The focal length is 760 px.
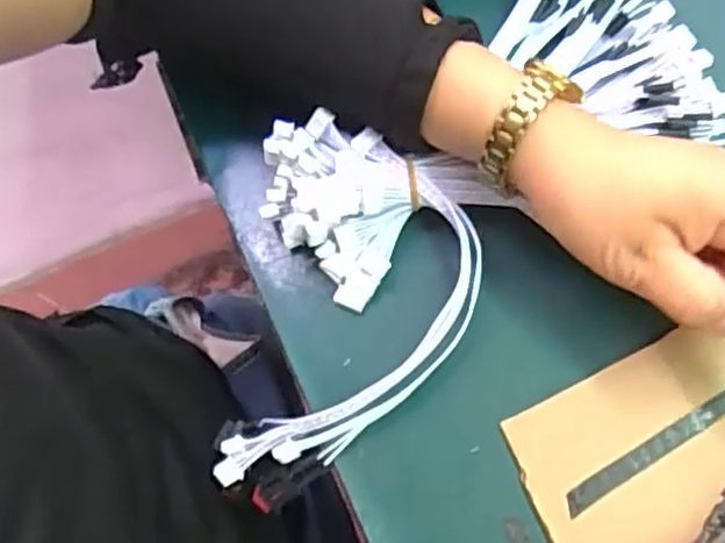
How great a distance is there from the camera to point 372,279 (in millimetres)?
347

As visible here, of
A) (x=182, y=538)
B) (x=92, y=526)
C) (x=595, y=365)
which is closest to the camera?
(x=92, y=526)

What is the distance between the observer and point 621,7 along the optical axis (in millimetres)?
360

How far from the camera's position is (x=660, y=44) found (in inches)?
13.29

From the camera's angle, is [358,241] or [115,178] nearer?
[358,241]

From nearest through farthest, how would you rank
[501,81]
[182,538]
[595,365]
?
[501,81], [595,365], [182,538]

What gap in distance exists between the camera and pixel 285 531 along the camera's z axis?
14.61 inches

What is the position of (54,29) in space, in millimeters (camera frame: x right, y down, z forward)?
(-121, -98, 318)

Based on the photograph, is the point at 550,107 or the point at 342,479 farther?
the point at 342,479

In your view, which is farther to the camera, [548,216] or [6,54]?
[6,54]

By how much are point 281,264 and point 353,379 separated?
6.6 centimetres

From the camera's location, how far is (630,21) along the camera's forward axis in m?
0.358

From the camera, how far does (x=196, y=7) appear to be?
1.207 feet

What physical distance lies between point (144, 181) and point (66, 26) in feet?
2.303

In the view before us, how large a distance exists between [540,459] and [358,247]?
0.120 metres

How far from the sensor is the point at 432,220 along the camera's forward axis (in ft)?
1.187

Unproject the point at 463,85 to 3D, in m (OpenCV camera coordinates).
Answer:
(0.041, -0.075, 0.297)

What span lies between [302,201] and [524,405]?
5.12 inches

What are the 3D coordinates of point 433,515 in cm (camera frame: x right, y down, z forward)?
(3.0, 9.8, 31.5)

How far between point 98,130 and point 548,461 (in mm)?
769

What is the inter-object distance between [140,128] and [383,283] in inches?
25.85

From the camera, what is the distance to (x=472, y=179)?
343 mm

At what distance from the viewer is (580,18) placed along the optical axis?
14.67 inches
